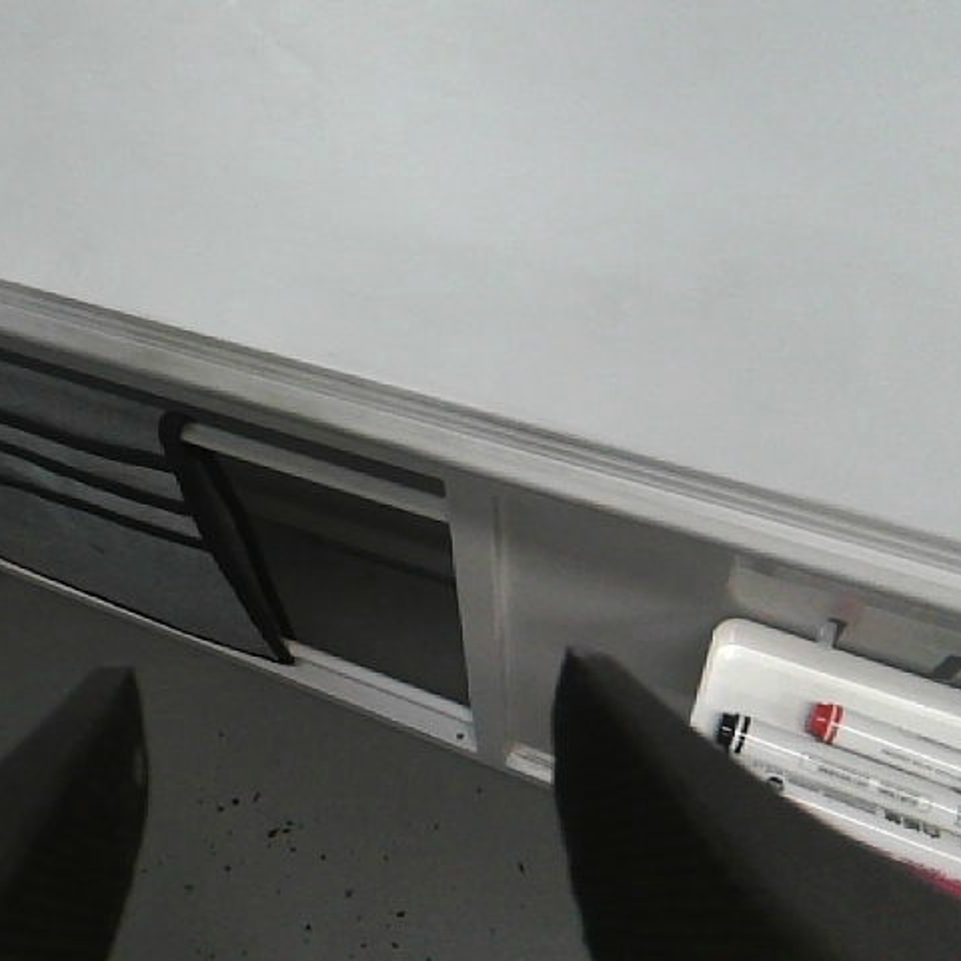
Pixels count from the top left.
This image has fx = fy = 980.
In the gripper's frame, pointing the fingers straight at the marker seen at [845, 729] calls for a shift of 7.3 inches to the right and 6.0 inches down.
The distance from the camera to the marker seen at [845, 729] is 14.5 inches.
